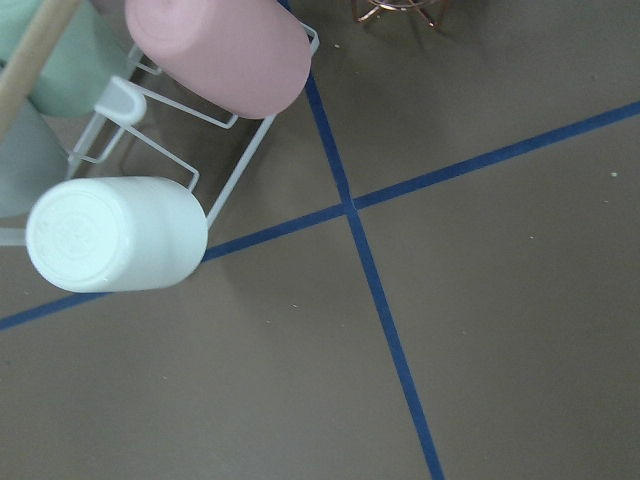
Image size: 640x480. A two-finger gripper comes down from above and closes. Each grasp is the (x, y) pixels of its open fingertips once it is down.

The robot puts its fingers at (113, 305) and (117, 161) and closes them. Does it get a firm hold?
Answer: Yes

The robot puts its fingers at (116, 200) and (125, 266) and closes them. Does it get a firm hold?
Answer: No

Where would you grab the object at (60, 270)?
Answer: [[118, 161], [123, 306]]

